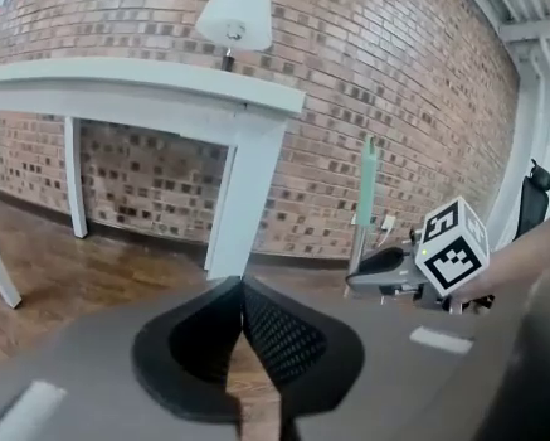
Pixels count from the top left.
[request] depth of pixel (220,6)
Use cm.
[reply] 26.2 centimetres
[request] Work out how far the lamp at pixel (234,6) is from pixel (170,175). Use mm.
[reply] 684 millimetres
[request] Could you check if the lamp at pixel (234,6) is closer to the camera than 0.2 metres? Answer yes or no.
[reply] No
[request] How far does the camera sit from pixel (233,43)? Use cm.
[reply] 37.8 centimetres
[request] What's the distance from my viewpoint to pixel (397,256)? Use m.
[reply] 0.278 metres
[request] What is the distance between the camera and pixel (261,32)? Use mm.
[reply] 332 millimetres
